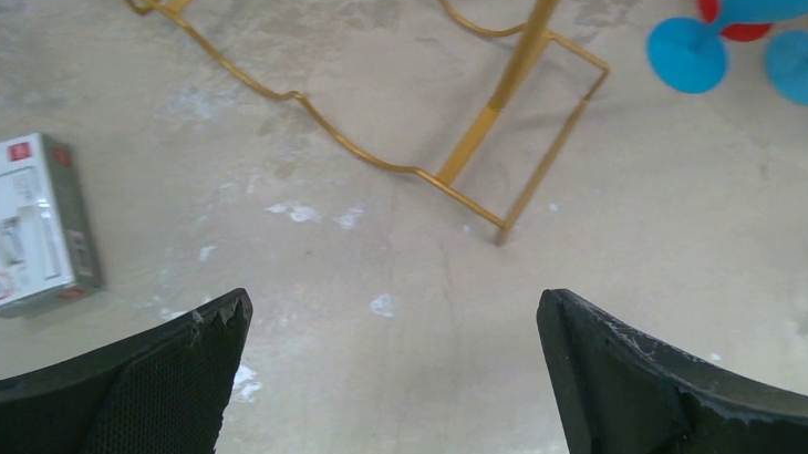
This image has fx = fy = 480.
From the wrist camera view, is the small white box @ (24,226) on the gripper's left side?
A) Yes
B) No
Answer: A
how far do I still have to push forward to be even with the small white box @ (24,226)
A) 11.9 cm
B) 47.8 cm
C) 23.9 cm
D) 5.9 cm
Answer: A
